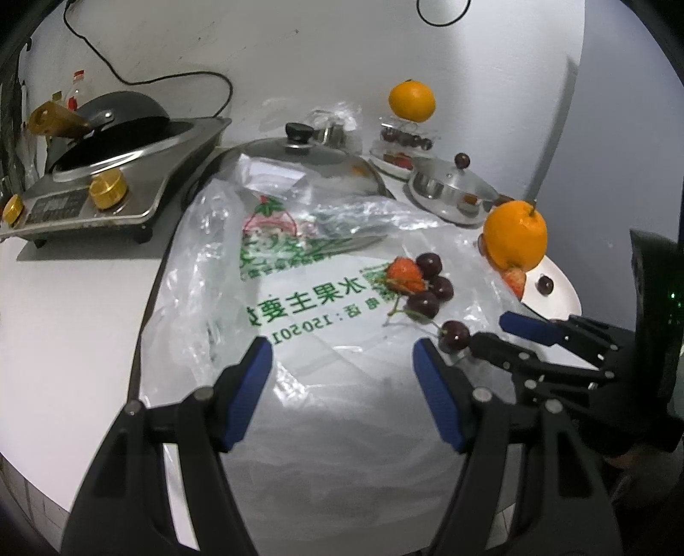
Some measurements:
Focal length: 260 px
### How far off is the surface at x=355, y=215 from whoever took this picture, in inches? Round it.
Roughly 10 inches from the viewpoint.

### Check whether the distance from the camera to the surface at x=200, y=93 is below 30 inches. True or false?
true

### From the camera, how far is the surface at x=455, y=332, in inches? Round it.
Around 8 inches.

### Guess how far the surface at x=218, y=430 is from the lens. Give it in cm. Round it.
The depth is 6 centimeters.

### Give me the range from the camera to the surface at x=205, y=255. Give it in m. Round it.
Close to 0.14 meters.

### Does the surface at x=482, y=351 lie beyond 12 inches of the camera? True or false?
false

